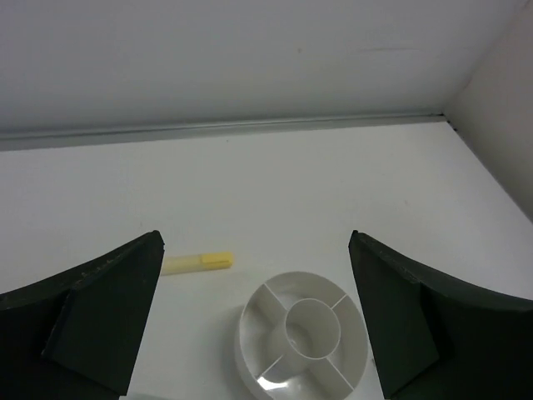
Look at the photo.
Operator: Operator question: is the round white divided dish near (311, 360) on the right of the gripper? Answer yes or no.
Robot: yes
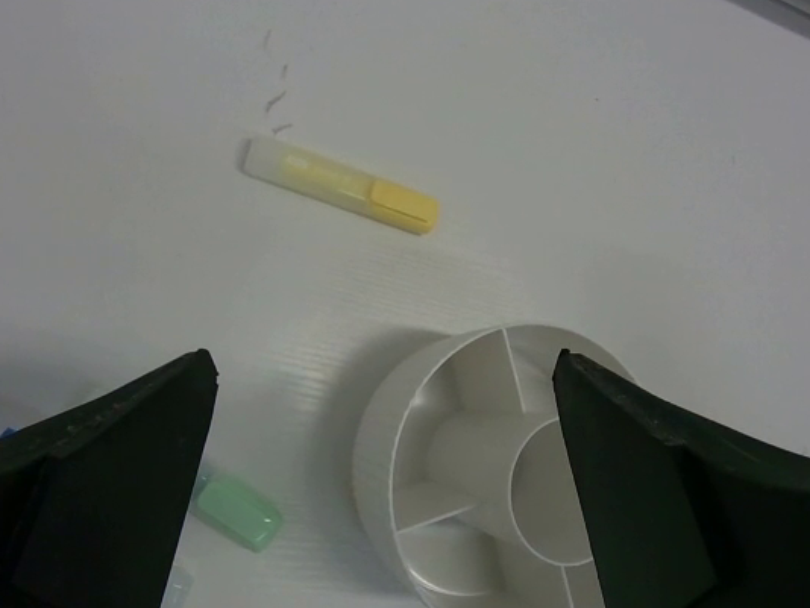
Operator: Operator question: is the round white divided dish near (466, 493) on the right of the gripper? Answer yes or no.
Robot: yes
